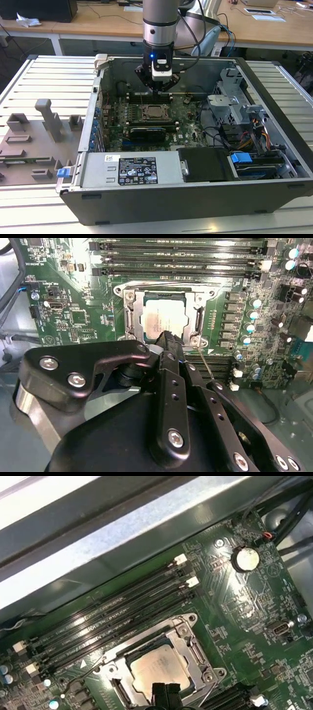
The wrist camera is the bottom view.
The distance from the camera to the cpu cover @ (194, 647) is 0.21 m.
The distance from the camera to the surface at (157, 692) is 0.14 m.
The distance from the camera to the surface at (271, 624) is 0.22 m.
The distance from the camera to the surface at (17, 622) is 0.19 m.
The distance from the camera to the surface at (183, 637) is 0.21 m.
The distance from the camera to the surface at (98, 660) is 0.21 m.
